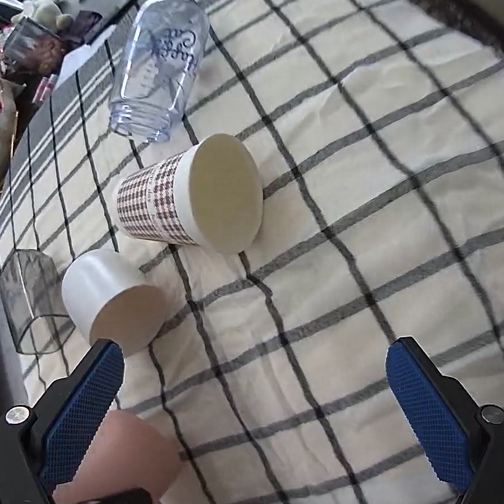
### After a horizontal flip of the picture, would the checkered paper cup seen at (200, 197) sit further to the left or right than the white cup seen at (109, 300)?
left

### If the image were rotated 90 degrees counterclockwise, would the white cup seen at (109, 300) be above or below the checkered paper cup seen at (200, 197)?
below

